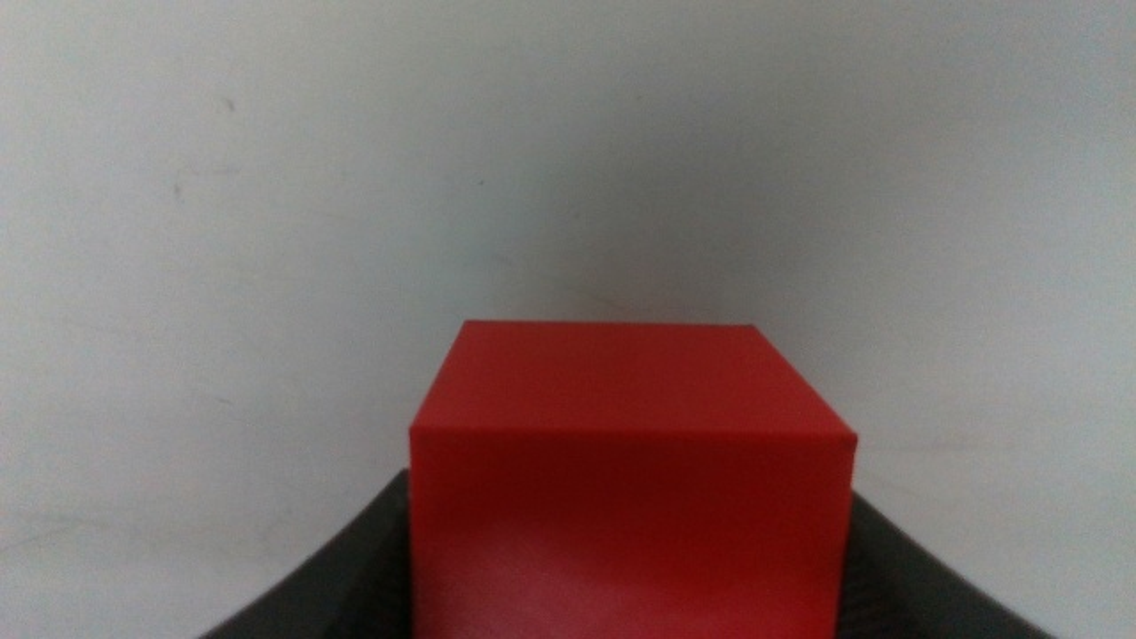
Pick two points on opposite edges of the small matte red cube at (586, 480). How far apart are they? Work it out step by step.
Physical size ≈ 5.1 cm
Edge pixels: (410, 480), (851, 480)
Size in the image = 851 − 410 = 441 px
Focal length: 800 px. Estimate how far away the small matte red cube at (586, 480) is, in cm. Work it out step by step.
Distance from the camera = focal length × physical size / size in the image = 800 × 5.1 / 441 = 9.3 cm
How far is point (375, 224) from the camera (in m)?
0.16
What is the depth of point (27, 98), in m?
0.16
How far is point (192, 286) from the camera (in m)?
0.16
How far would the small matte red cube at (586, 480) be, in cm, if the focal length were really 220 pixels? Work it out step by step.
Distance from the camera = focal length × physical size / size in the image = 220 × 5.1 / 441 = 2.5 cm
